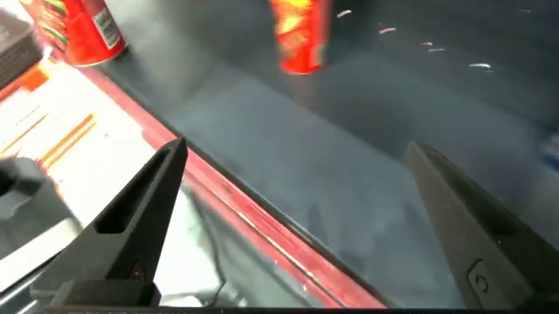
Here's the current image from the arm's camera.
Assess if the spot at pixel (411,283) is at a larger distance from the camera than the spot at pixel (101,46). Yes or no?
No
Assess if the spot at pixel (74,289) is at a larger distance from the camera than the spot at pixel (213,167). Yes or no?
No
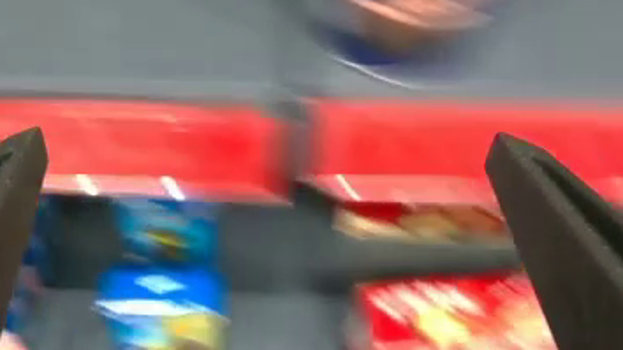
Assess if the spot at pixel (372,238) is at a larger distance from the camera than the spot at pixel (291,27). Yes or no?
Yes
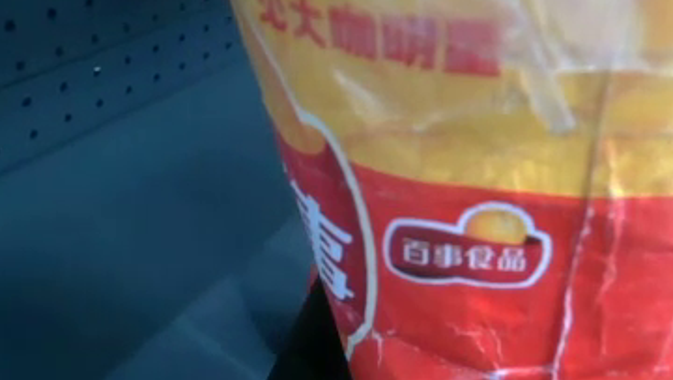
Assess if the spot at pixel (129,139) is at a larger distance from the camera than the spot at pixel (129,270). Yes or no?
Yes
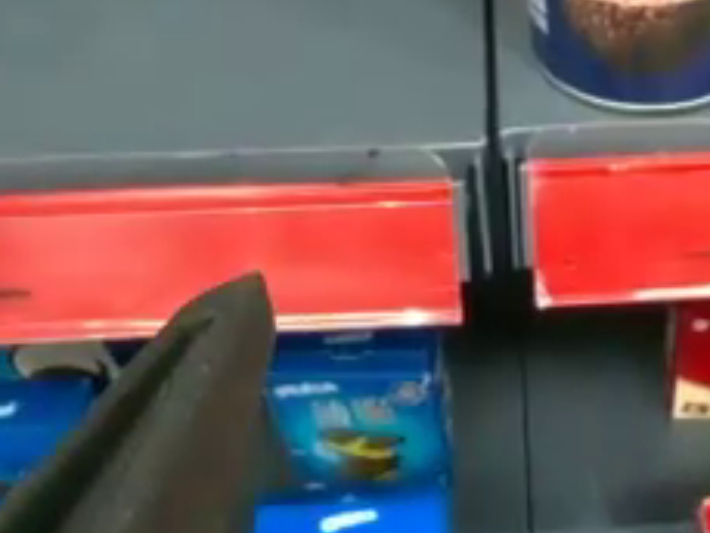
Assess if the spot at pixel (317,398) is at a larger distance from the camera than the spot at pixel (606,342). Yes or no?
No
